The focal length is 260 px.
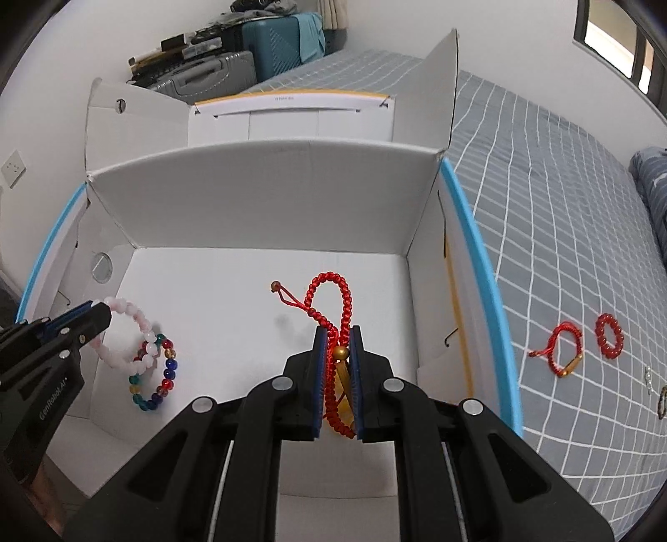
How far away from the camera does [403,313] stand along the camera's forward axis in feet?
0.730

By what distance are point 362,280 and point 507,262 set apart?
186 mm

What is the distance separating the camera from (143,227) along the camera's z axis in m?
0.221

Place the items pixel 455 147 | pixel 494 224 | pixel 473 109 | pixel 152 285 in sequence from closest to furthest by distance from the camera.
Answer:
pixel 152 285 < pixel 494 224 < pixel 455 147 < pixel 473 109

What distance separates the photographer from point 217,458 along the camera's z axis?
54 mm

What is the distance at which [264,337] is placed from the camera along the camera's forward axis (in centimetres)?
20.6

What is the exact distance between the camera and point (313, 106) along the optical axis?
1.113 feet

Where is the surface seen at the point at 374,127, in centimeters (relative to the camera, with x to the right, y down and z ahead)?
(5.2, -22.3, 35.3)

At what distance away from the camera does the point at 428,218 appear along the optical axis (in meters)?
0.191

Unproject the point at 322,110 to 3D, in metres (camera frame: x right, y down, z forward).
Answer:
(-0.029, -0.251, 0.343)

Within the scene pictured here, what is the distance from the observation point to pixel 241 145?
0.158 m

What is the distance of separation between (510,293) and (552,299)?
0.241 feet

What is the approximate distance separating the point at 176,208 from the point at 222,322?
4.61 inches

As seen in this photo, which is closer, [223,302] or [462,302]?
[462,302]

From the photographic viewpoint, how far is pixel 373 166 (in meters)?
0.173

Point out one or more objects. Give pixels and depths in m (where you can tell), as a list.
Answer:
- blue patterned pillow (655, 195)
- bed (542, 175): 0.421 m
- dark-framed window (613, 37)
- grey suitcase (208, 72): 0.529 m
- teal suitcase (283, 37)
- plain white wall (479, 25)

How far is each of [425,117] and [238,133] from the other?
0.298 metres

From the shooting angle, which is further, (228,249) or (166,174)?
(228,249)
